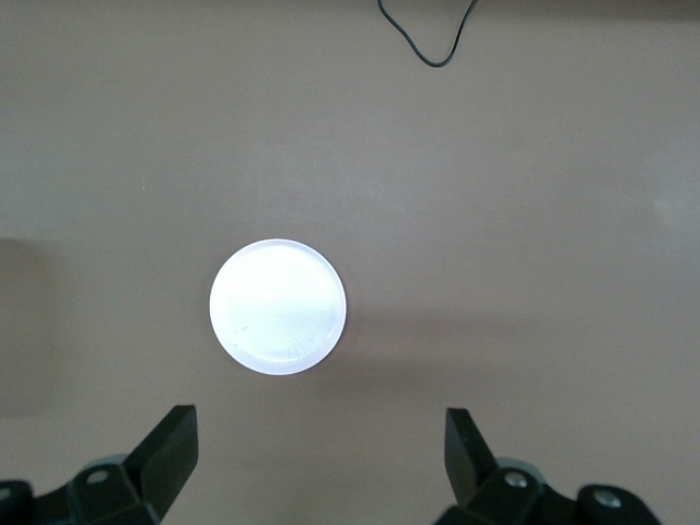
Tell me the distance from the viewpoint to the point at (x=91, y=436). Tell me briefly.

About 60.4 cm.

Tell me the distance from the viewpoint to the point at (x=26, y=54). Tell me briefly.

About 57.8 cm.

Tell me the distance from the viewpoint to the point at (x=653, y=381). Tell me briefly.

About 57.4 cm.

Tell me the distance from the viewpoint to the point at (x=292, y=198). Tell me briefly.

About 57.8 cm.

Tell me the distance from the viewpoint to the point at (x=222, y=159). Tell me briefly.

About 57.8 cm.

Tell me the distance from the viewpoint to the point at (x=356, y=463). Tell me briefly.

About 59.3 cm.

